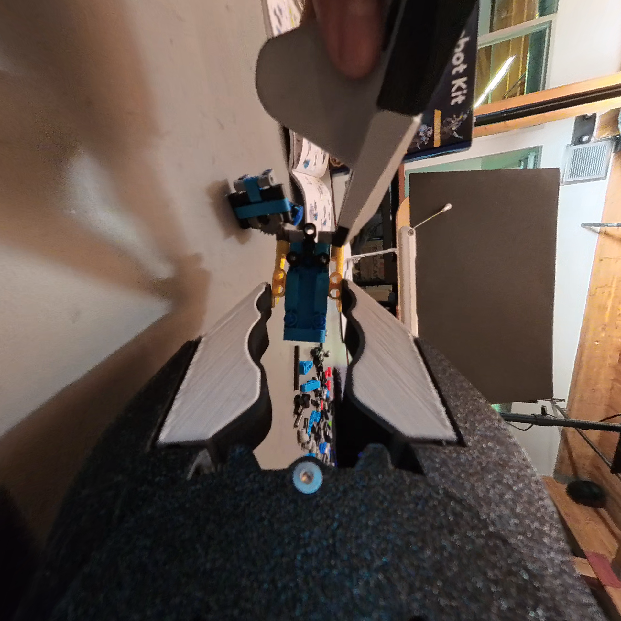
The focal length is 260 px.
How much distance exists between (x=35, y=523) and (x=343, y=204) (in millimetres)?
152

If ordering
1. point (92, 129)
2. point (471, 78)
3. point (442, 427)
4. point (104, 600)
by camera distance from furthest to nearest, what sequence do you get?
1. point (471, 78)
2. point (92, 129)
3. point (442, 427)
4. point (104, 600)

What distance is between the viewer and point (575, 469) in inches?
151.87

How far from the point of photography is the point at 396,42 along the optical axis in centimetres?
7.2

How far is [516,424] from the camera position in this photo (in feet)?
12.33

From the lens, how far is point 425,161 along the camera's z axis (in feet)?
10.75

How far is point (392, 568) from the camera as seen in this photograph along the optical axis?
0.133ft

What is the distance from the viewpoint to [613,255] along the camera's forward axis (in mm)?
3081

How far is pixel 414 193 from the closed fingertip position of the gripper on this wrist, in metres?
0.40

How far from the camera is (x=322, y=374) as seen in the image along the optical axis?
37.0 cm

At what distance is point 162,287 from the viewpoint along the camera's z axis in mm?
123

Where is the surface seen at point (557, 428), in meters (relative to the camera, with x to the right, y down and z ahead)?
(3.584, 1.716, 3.781)

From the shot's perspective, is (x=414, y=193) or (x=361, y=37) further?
(x=414, y=193)

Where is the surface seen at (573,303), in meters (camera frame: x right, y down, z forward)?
(3.376, -0.093, 3.347)

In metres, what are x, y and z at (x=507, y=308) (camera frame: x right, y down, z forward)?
(0.376, -0.003, 0.497)

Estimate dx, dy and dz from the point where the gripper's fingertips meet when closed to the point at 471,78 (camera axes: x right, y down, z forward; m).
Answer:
(0.225, -0.309, 0.211)

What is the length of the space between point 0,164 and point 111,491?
9.2 centimetres

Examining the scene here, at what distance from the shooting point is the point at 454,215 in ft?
1.53

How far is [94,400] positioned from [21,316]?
0.04 meters

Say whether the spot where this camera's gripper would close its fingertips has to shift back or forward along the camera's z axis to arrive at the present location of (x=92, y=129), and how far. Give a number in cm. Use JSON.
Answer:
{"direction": "back", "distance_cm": 5.6}

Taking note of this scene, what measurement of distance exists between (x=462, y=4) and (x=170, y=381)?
0.12 metres

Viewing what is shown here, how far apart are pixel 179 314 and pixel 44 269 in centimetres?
5.6

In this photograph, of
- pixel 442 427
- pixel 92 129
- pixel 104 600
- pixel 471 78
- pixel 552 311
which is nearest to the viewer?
pixel 104 600

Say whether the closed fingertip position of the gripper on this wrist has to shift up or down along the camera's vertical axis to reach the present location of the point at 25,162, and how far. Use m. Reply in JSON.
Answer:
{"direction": "up", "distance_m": 0.029}

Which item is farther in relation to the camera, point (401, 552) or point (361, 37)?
point (361, 37)

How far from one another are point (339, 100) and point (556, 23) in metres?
4.54

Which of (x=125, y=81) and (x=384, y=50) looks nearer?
(x=384, y=50)
